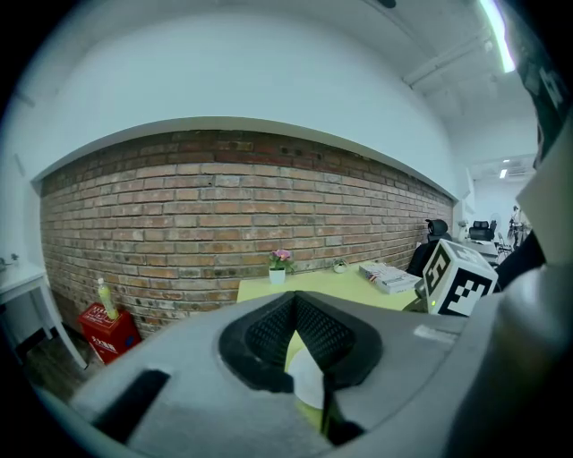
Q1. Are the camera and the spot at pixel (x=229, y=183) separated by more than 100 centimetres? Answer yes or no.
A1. no

